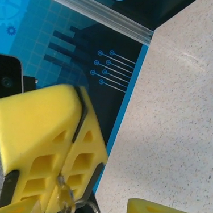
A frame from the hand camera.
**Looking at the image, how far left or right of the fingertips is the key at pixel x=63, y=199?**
Left: 0.4 inches.

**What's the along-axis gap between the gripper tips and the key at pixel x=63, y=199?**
0.4 inches.

